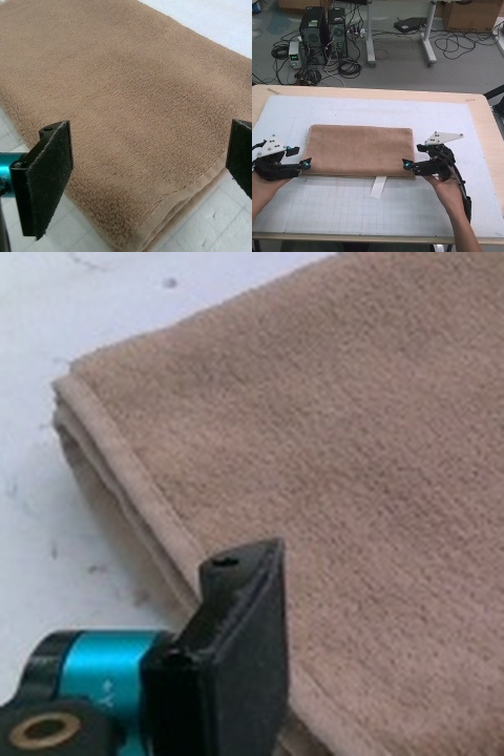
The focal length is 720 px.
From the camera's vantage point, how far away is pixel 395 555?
0.17 meters

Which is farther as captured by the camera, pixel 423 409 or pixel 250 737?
pixel 423 409

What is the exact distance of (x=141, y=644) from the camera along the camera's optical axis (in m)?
0.08

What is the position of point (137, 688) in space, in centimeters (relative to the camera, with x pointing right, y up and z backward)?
(-1.2, -1.9, -7.8)

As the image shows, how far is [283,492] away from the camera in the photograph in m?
0.18

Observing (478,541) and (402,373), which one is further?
(402,373)

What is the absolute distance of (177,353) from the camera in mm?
215

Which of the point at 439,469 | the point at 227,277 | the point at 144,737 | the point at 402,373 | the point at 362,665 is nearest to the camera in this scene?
the point at 144,737

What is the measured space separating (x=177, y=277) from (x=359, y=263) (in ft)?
0.33

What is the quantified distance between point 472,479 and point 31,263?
224mm

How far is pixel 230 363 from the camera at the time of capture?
212mm

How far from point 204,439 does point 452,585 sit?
0.254 ft

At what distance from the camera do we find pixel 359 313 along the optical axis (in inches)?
8.60

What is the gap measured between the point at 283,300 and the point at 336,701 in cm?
13.2

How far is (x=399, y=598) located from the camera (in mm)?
157

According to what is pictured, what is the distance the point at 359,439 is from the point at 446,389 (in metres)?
0.03

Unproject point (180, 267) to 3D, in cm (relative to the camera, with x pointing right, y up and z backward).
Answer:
(-2.7, 9.6, -31.2)

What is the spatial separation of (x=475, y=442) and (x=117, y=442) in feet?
0.30

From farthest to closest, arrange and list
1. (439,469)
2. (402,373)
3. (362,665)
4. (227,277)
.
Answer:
(227,277), (402,373), (439,469), (362,665)

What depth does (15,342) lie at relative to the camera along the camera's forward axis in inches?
11.26

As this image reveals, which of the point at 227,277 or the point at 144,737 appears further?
the point at 227,277

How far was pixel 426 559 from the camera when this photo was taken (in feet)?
0.54

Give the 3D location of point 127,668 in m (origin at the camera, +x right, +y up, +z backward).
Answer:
(-0.013, -0.018, -0.081)
